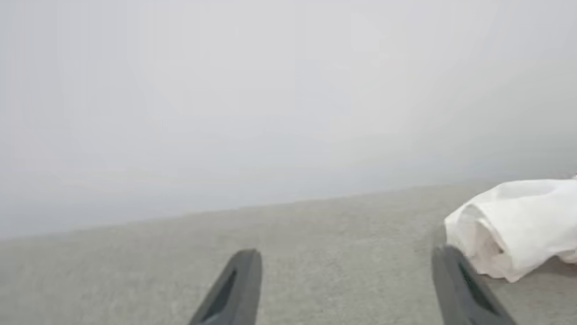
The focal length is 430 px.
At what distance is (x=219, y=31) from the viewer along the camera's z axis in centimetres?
38.1

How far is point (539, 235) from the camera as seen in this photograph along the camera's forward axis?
8.03 inches

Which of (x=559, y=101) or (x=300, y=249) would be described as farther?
(x=559, y=101)

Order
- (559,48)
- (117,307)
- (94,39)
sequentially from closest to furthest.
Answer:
1. (117,307)
2. (94,39)
3. (559,48)

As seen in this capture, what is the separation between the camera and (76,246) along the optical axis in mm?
273

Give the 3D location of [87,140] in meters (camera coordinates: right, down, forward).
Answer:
(-0.168, -0.018, 0.391)

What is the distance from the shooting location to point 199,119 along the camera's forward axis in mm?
407

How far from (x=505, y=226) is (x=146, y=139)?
30.9 centimetres

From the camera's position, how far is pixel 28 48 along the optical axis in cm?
35.3

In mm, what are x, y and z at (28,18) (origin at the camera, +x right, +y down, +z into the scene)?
(-187, -104, 345)

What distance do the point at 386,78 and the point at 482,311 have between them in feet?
1.261

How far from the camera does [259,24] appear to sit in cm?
38.6

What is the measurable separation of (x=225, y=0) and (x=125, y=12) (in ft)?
0.251

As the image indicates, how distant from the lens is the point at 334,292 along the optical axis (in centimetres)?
22.2

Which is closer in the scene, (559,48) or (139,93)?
(139,93)

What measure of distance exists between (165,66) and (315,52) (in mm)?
130

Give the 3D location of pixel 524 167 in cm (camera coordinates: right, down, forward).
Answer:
(31.6, 0.6, 54.7)

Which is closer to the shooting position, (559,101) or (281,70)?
(281,70)

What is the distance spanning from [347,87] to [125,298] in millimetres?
286

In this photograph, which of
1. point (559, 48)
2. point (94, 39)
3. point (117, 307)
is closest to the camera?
point (117, 307)

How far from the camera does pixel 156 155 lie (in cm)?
41.1

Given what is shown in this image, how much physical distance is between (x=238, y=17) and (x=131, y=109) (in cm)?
11.9

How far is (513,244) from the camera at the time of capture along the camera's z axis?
0.666ft
